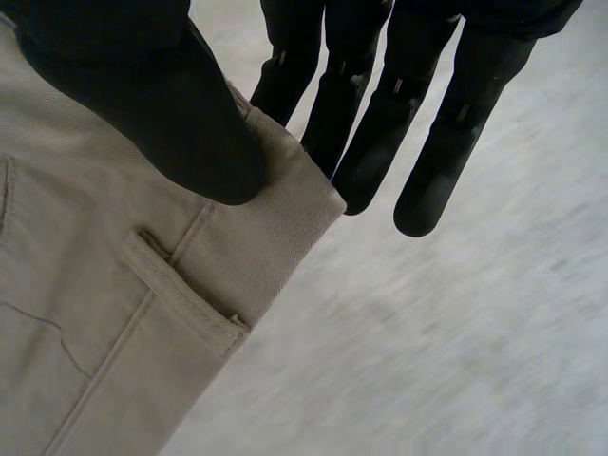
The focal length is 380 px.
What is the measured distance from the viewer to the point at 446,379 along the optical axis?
0.525m

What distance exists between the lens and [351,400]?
0.500 m

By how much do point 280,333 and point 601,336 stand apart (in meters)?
0.498

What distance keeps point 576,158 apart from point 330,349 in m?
0.602

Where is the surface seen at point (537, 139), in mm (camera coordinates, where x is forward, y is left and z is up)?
(718, -458, 166)

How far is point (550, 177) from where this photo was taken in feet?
2.249

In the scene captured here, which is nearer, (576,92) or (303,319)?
(303,319)

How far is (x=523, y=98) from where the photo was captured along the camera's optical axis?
757mm

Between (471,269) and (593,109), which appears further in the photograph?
(593,109)

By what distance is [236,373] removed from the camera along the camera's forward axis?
49.7 centimetres

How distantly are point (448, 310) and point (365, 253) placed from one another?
0.151m

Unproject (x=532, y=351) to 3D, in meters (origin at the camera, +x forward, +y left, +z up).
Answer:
(0.554, -0.347, -0.190)

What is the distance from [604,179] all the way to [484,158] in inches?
9.28

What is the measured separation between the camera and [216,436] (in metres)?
0.465

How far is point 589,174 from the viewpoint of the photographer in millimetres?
699

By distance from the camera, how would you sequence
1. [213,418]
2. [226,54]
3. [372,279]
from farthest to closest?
[226,54] > [372,279] > [213,418]

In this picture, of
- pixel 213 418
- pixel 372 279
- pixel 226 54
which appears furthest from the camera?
pixel 226 54

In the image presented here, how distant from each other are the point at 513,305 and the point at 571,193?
0.263 metres

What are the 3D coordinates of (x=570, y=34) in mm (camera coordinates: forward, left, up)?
(843, -613, 433)

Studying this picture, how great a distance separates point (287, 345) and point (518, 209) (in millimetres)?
463

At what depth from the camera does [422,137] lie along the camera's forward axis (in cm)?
68.8

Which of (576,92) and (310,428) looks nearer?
(310,428)

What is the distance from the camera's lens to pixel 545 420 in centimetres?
51.8
